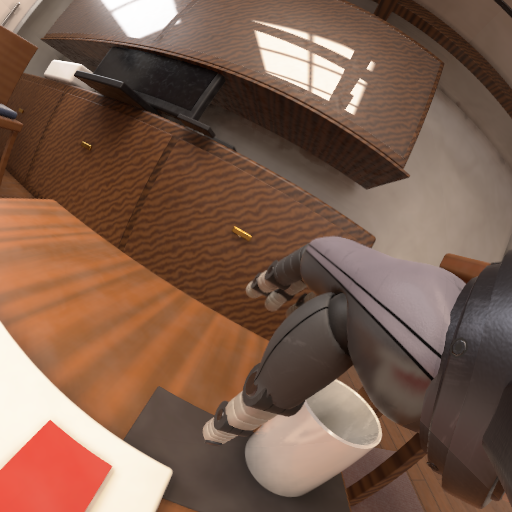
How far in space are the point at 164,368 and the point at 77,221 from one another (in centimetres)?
39.2

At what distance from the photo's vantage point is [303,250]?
13.5 centimetres

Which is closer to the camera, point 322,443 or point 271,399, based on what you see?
point 271,399

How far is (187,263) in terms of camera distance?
1183mm

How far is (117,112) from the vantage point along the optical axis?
1079 millimetres

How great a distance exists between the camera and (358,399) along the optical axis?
19.3cm

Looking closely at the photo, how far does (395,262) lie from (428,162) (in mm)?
2408

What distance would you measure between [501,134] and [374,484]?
3.102 meters

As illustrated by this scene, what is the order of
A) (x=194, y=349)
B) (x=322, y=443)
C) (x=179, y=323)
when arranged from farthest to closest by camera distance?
1. (x=179, y=323)
2. (x=194, y=349)
3. (x=322, y=443)

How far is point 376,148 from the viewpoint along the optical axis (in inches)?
41.66

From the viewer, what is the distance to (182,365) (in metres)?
0.261

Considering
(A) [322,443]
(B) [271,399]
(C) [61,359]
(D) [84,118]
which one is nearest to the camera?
(B) [271,399]

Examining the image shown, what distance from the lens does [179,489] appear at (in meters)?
0.113

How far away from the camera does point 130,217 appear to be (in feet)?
3.830

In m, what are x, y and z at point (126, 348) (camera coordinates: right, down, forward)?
(-0.144, 0.103, 0.231)

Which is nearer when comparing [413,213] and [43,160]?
[43,160]

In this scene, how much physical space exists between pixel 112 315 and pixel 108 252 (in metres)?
0.185

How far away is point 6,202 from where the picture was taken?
0.279m

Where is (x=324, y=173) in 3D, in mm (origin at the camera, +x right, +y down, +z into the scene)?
(544, -655, 1802)

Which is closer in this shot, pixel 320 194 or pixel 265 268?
pixel 265 268

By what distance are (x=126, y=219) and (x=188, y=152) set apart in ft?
1.591

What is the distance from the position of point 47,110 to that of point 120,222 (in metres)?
1.200

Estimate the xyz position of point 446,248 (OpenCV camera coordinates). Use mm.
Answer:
(1813, -71, 1818)
